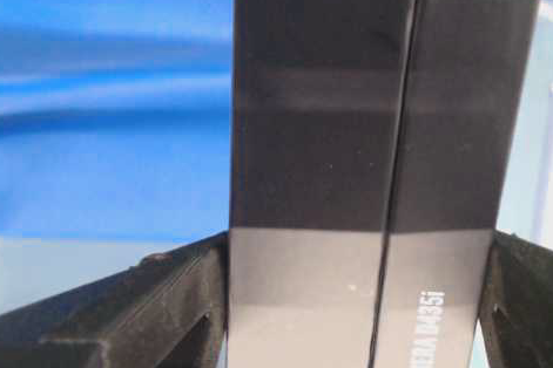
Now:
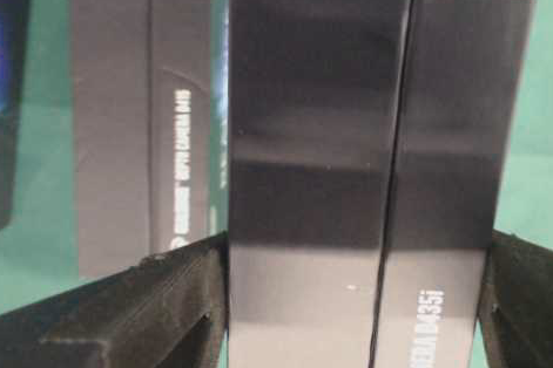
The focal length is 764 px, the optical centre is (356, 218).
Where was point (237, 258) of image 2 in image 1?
moved
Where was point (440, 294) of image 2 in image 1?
moved
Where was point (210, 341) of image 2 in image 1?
on the gripper
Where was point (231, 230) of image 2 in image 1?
moved
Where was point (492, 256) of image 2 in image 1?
on the gripper
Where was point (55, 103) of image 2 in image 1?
out of view
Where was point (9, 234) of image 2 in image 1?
out of view
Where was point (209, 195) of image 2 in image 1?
out of view
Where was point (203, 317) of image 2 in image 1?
on the gripper
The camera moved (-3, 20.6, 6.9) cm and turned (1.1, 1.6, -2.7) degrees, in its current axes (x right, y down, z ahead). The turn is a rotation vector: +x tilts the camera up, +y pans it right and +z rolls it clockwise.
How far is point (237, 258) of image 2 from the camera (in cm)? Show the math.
In image 1: it moved, so can't triangulate
Depth by eye ≈ 14.6 cm
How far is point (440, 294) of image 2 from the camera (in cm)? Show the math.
In image 1: it moved, so can't triangulate
Depth by eye ≈ 15.0 cm
